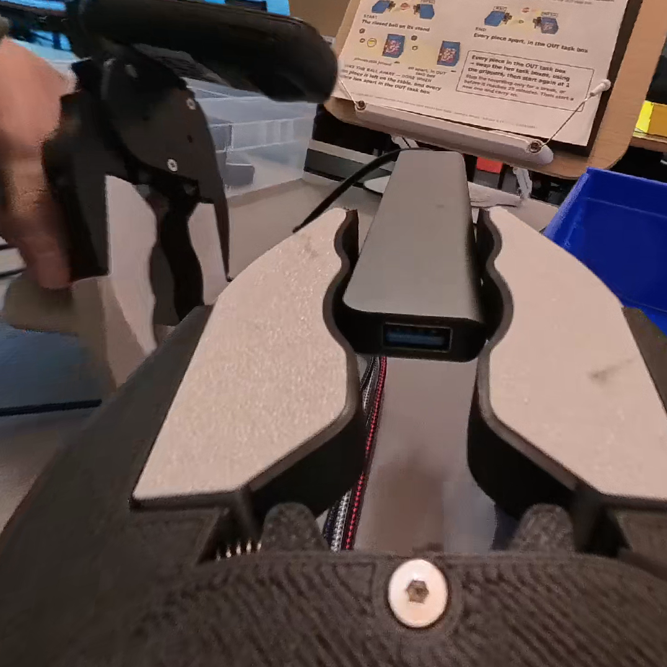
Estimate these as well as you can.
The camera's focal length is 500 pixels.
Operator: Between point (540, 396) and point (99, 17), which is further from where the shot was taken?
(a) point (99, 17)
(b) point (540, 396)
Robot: (a)
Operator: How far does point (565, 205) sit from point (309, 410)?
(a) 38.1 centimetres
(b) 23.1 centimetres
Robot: (b)
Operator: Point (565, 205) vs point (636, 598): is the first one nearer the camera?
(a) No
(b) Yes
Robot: (a)
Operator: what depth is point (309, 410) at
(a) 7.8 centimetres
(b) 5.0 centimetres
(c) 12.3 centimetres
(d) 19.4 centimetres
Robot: (a)
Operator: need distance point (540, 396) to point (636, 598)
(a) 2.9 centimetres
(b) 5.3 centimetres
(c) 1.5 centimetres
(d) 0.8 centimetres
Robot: (a)
